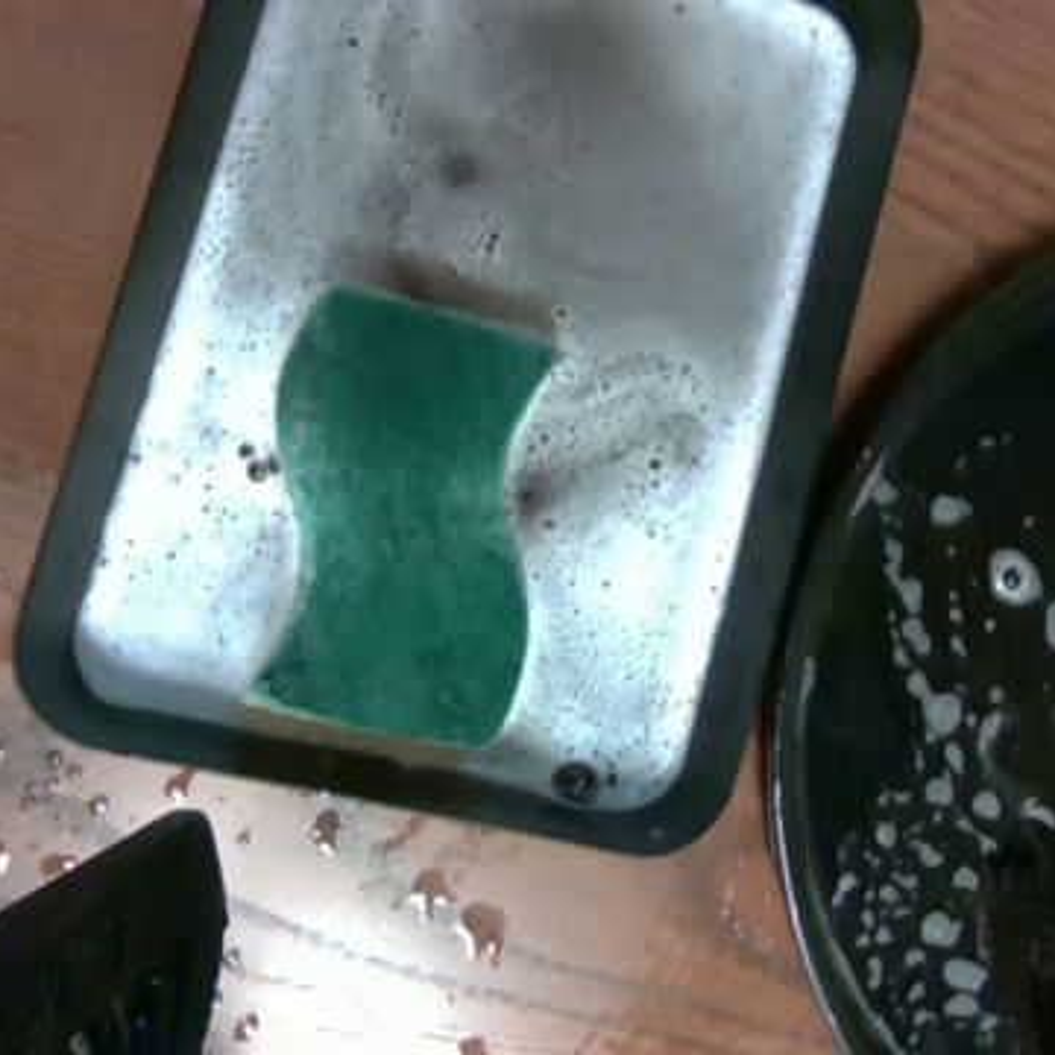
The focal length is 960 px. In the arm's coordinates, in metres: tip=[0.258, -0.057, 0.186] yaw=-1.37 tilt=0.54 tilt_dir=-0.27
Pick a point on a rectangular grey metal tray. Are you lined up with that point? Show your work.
Rectangular grey metal tray: pixel (587, 171)
Spot straight below the gripper: (438, 662)
Error right in the image ≈ 0.045 m
Error up in the image ≈ 0.144 m
Image right, in the arm's axes = (cos(yaw), sin(yaw)) = (cos(-1.37), sin(-1.37)) = (0.199, -0.980)
Image up, in the arm's axes = (-sin(yaw), cos(yaw)) = (0.980, 0.199)
Move = error right · image right + error up · image up = 0.045 · (0.199, -0.980) + 0.144 · (0.980, 0.199) = (0.150, -0.015) m
Goal = tip + move = (0.258, -0.057) + (0.150, -0.015) = (0.408, -0.072) m
Length of the move = √(0.150² + (-0.015)²) = 0.151 m
Lined up (within 0.02 m)? 0.151 ≥ 0.02, so no
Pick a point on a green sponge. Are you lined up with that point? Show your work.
Green sponge: pixel (411, 379)
Spot straight below the gripper: (438, 662)
Error right in the image ≈ -0.007 m
Error up in the image ≈ 0.077 m
Image right, in the arm's axes = (cos(yaw), sin(yaw)) = (cos(-1.37), sin(-1.37)) = (0.199, -0.980)
Image up, in the arm's axes = (-sin(yaw), cos(yaw)) = (0.980, 0.199)
Move = error right · image right + error up · image up = -0.007 · (0.199, -0.980) + 0.077 · (0.980, 0.199) = (0.074, 0.022) m
Goal = tip + move = (0.258, -0.057) + (0.074, 0.022) = (0.332, -0.035) m
Length of the move = √(0.074² + 0.022²) = 0.077 m
Lined up (within 0.02 m)? 0.077 ≥ 0.02, so no
